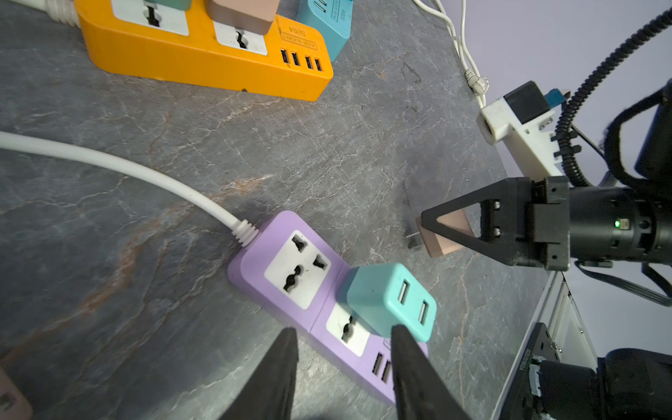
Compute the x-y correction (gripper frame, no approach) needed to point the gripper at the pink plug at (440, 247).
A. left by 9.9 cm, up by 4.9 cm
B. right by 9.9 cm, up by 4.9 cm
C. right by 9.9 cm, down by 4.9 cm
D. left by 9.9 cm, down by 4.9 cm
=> C
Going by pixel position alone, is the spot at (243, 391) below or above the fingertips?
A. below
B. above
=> A
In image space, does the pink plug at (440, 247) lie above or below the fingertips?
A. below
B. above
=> B
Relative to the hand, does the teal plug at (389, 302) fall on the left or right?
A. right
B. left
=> A
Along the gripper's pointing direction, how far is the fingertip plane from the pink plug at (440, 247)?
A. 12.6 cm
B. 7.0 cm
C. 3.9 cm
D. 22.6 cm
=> A
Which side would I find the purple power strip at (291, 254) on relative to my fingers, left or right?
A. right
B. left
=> B
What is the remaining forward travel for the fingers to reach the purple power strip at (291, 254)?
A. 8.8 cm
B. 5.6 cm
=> B
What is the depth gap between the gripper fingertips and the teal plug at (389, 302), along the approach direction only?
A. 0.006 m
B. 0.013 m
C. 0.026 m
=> C
